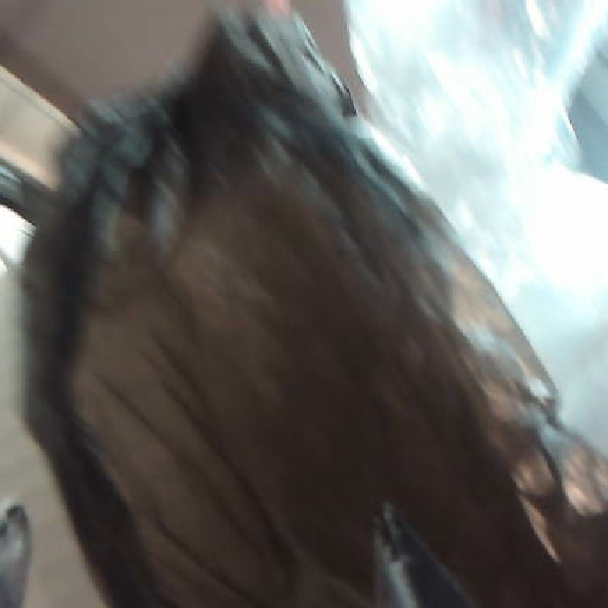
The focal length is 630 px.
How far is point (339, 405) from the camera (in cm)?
12.8
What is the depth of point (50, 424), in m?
0.119
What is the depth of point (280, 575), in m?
0.133
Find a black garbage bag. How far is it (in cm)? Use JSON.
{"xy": [274, 353], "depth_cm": 12.9}
